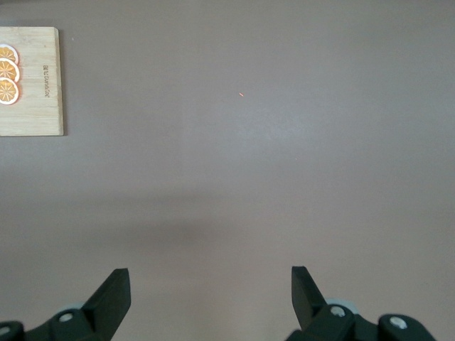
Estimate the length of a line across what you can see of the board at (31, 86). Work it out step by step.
True span ≈ 23.7 cm
Endpoints: (31, 27), (31, 136)
Span in the image = 136 − 27 = 109 px
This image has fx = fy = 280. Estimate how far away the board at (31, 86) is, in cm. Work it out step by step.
Depth = focal length × true span / span in the image = 280 × 23.7 / 109 = 60.9 cm
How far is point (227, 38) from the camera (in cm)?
61.8
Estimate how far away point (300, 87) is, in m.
0.627
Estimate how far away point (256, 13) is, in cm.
61.4
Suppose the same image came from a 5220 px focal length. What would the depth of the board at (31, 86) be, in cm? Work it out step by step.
Depth = focal length × true span / span in the image = 5220 × 23.7 / 109 = 1135.0 cm
